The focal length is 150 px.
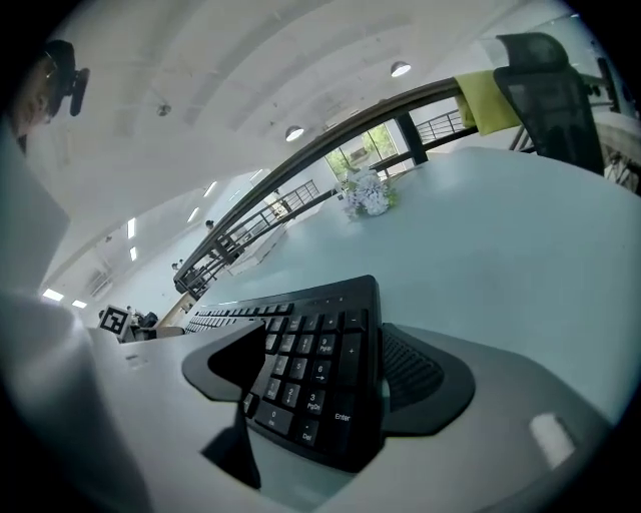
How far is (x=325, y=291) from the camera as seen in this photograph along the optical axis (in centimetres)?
14.4

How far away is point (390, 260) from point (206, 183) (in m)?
3.798

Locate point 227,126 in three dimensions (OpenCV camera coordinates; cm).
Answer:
(-214.5, -284.8, 255.6)

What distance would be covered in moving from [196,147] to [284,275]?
3744mm

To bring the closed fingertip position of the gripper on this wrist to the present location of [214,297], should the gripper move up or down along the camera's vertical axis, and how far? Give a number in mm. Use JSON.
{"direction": "down", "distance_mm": 111}

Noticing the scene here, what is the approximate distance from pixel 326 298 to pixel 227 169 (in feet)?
13.804

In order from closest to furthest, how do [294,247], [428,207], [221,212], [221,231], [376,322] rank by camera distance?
1. [376,322]
2. [428,207]
3. [294,247]
4. [221,231]
5. [221,212]

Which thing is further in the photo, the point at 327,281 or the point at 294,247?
the point at 294,247

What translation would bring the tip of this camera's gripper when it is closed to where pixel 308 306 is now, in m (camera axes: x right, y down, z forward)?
(-0.005, 0.000, 0.032)

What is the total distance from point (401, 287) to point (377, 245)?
0.279ft

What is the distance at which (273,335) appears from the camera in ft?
0.415

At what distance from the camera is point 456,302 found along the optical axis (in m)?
0.089

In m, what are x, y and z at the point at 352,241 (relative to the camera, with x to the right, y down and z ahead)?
(0.052, -0.015, 0.255)

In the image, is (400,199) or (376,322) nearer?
(376,322)

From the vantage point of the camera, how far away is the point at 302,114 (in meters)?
3.605

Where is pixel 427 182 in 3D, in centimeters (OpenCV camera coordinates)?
(23.2, -14.9, 27.7)

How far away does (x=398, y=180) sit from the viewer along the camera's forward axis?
381mm

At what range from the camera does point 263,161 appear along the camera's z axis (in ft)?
13.508

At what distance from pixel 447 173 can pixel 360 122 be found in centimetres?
40.3

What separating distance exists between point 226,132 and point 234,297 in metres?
4.169

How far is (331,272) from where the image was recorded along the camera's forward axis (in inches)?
8.59

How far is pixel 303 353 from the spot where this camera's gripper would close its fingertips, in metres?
0.029

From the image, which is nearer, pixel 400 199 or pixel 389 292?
pixel 389 292

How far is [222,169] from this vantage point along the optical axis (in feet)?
9.642

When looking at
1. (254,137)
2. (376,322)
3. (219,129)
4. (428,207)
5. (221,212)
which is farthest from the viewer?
(221,212)

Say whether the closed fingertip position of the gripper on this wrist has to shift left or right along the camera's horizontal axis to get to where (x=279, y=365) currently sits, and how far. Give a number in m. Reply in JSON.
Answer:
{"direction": "left", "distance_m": 0.027}

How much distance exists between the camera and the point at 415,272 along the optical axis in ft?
0.445
